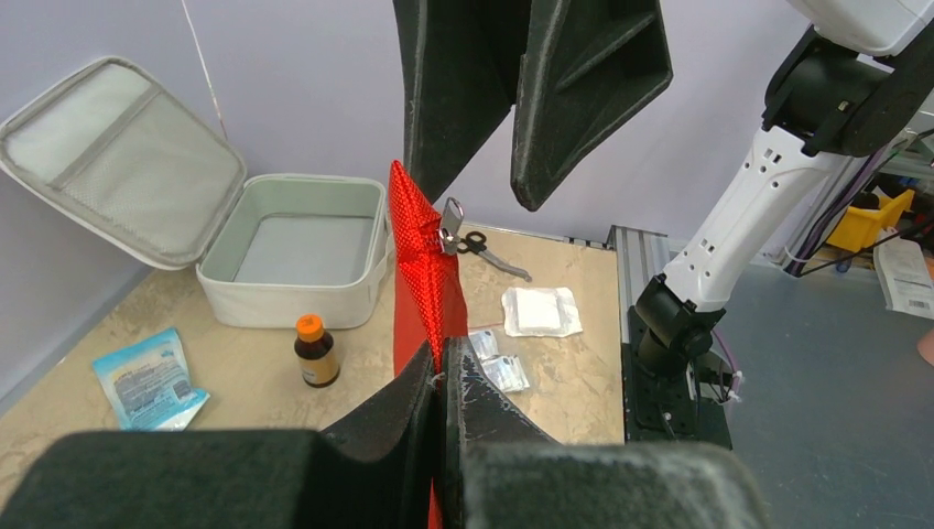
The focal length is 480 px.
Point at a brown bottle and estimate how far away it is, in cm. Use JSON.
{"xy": [319, 364], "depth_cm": 55.3}
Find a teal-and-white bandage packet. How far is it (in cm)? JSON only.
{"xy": [144, 377], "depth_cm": 56.2}
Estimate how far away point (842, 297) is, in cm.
75.9
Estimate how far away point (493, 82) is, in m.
0.20
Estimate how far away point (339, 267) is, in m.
0.74
